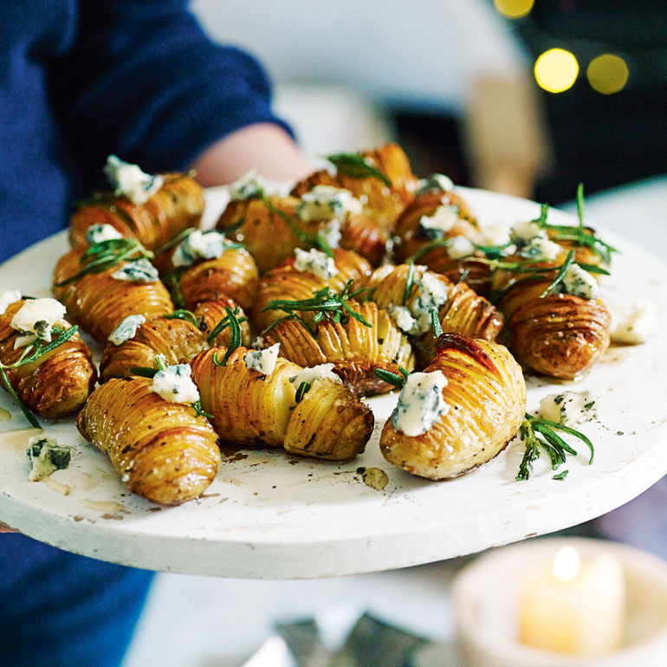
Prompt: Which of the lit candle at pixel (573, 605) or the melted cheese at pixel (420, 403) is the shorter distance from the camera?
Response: That's the melted cheese.

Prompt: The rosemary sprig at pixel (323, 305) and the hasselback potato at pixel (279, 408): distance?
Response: Straight line: 2.3 in.

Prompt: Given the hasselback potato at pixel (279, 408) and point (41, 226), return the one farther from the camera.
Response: That would be point (41, 226).

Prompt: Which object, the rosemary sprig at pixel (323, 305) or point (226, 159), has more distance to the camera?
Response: Point (226, 159) lies farther out.

